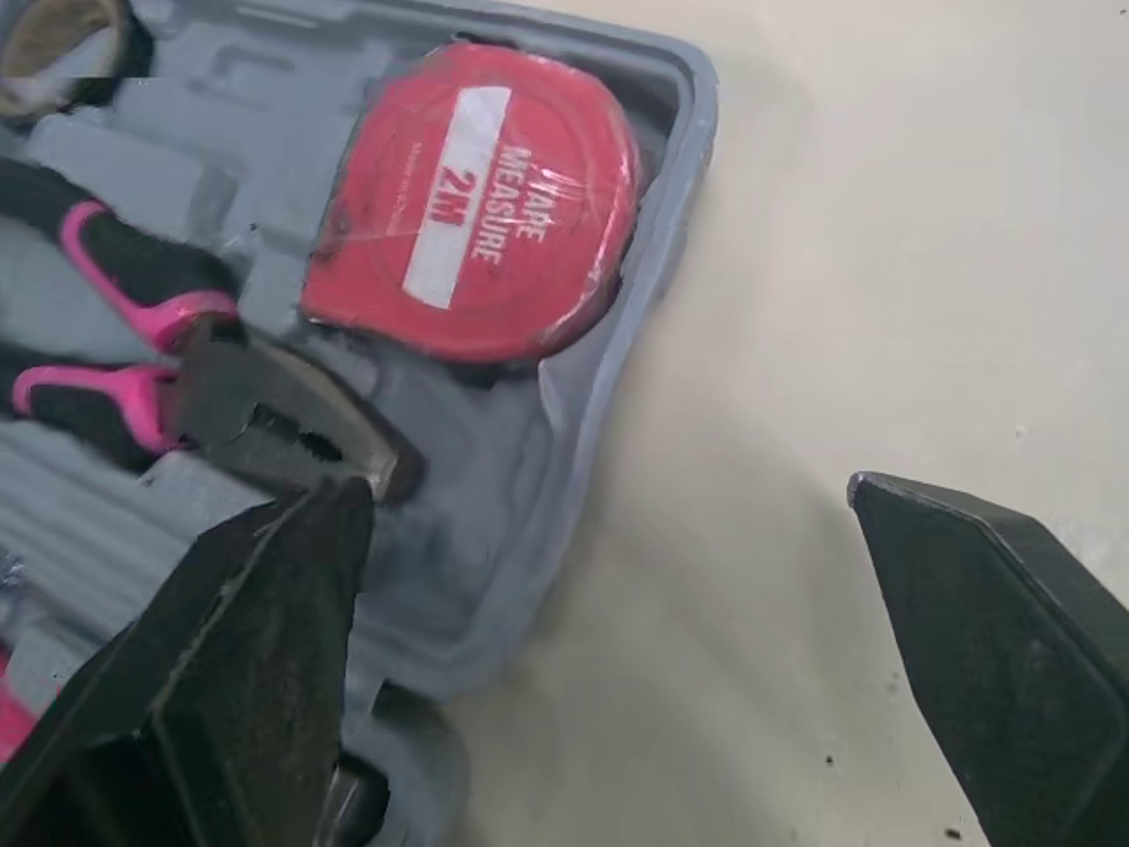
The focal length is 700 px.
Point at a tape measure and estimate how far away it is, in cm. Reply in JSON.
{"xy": [480, 219], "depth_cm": 11.8}
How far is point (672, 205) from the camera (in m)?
0.12
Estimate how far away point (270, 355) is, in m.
0.13
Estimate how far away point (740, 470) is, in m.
0.13
